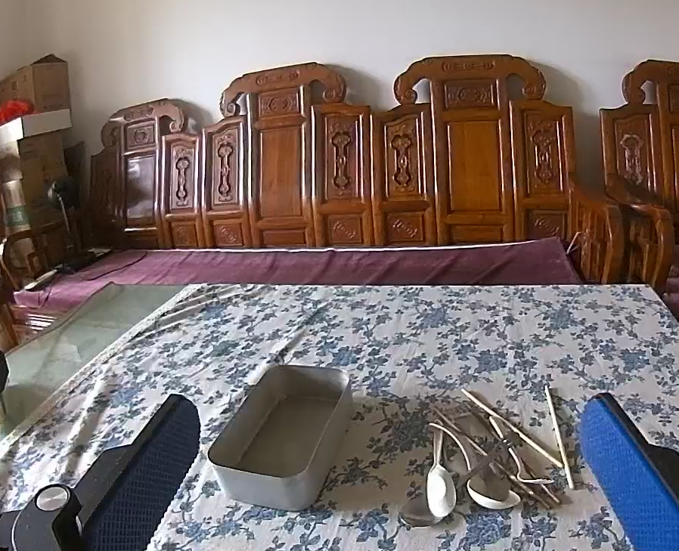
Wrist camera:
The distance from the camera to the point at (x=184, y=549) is 41.3 cm.
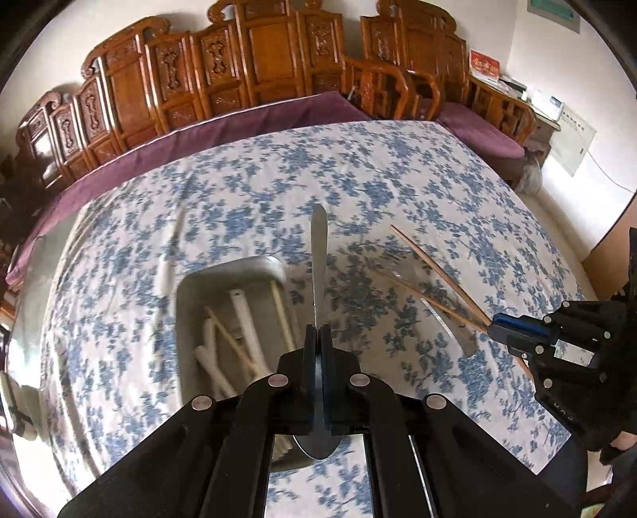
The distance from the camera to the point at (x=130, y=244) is 34.5 cm.
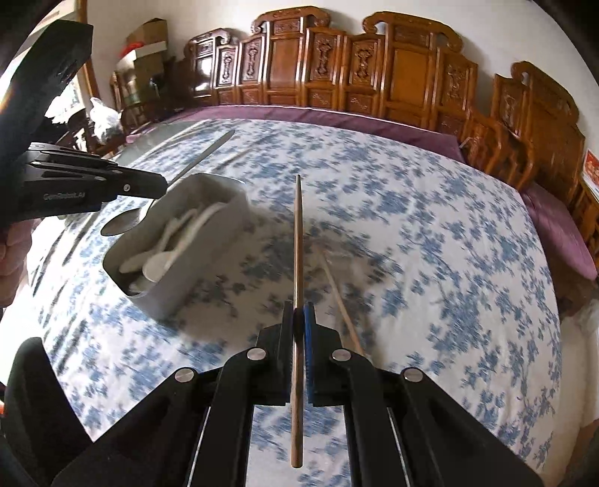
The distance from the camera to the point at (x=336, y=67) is 92.9 cm.
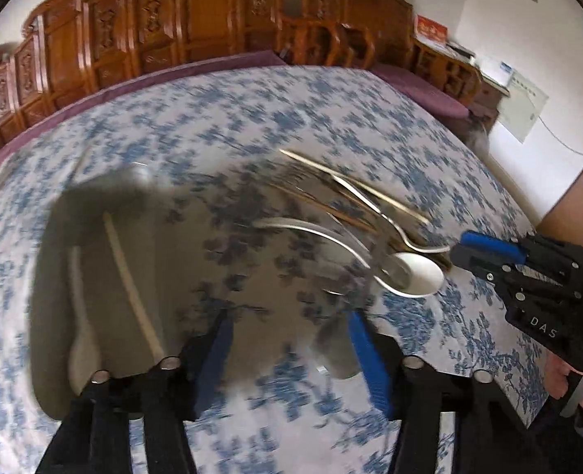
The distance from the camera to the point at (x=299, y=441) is 13.1 cm.
